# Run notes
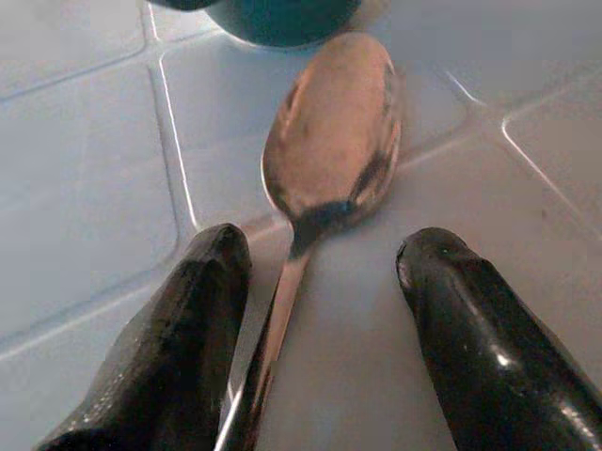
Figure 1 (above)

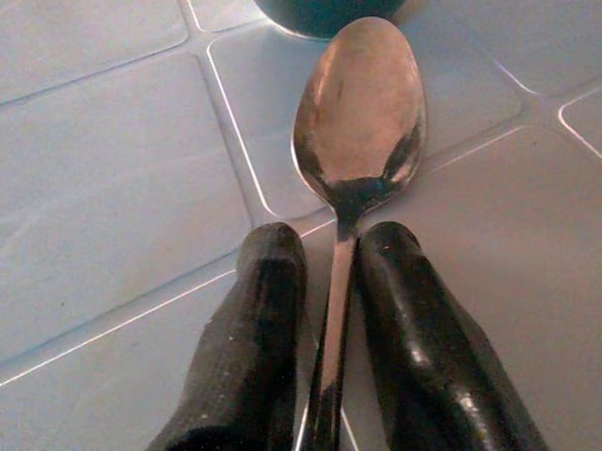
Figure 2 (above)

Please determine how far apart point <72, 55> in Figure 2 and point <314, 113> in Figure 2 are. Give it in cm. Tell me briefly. approx 10.8 cm
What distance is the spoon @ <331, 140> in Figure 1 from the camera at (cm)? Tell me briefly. Approximately 11.5 cm.
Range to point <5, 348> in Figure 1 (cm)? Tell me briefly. Close to 9.9 cm.
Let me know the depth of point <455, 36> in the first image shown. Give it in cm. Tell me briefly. Roughly 14.6 cm.
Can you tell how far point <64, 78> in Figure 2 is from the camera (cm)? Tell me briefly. I'd say 14.7 cm.
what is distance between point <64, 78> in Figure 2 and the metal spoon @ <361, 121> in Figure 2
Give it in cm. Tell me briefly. Somewhere around 11.9 cm.
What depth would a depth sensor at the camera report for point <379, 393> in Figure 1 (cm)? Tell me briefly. About 8.7 cm from the camera.
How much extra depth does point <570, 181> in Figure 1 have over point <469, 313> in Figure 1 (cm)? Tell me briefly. Around 4.6 cm deeper.
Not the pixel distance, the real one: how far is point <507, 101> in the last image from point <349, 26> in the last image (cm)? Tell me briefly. About 6.2 cm.
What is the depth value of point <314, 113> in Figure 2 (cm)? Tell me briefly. 12.0 cm.
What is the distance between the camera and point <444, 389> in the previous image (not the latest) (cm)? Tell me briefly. Around 7.6 cm.
